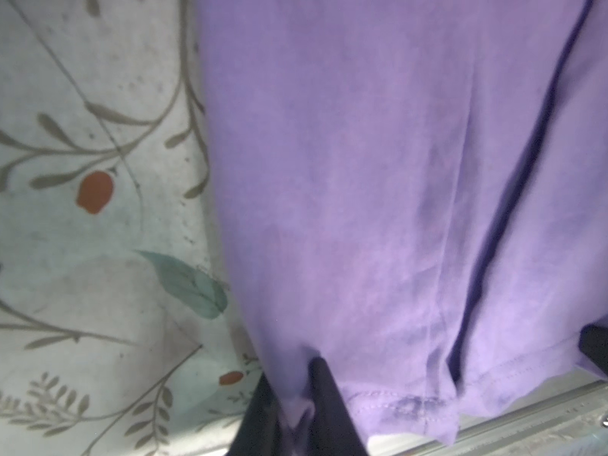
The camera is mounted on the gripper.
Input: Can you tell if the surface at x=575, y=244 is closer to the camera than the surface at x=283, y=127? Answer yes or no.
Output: No
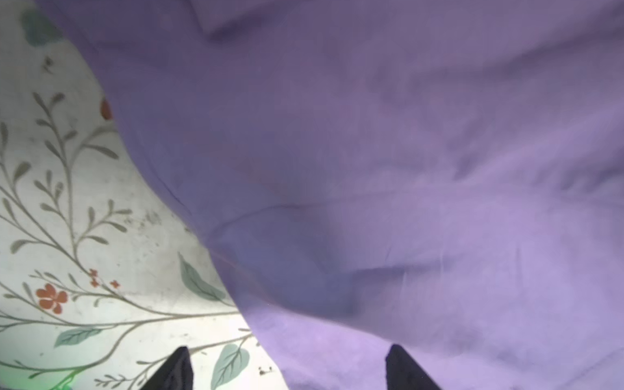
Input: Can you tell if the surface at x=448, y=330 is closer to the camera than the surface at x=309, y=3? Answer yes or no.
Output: No
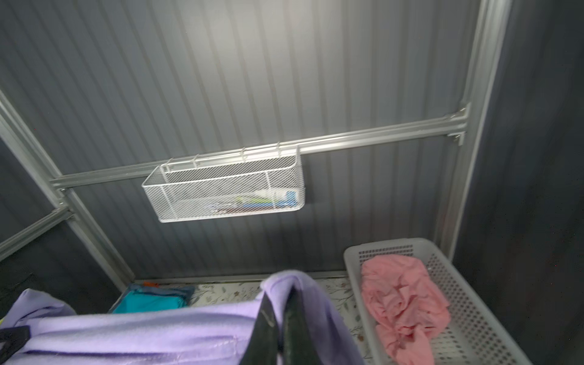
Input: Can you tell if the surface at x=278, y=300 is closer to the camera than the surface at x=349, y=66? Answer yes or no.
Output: Yes
